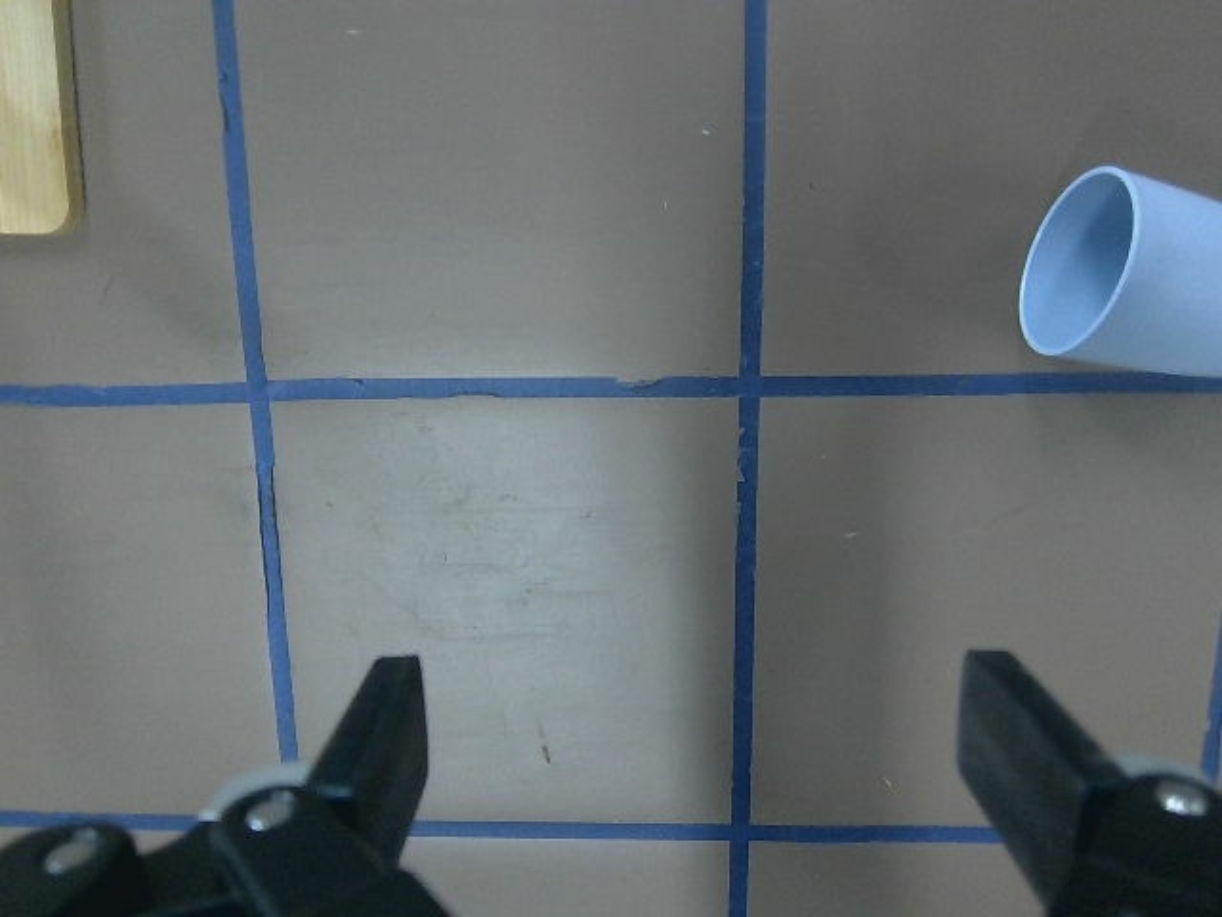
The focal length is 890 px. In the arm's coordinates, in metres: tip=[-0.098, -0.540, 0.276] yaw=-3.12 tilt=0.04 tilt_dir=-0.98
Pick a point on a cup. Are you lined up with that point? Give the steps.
Cup: pixel (1079, 297)
Where the gripper would land: (675, 435)
Offset right in the picture: about 0.175 m
Offset up in the picture: about 0.063 m
Picture right, in the arm's axes = (cos(yaw), sin(yaw)) = (cos(-3.12), sin(-3.12)) = (-1.000, -0.022)
Picture up, in the arm's axes = (-sin(yaw), cos(yaw)) = (0.022, -1.000)
Move = offset right * picture right + offset up * picture up = 0.175 * (-1.000, -0.022) + 0.063 * (0.022, -1.000) = (-0.174, -0.067) m
Target = tip + move = (-0.098, -0.540) + (-0.174, -0.067) = (-0.272, -0.607) m
Distance to move = sqrt((-0.174)^2 + (-0.067)^2) = 0.186 m
Lined up (within 0.02 m)? 0.186 >= 0.02, so no
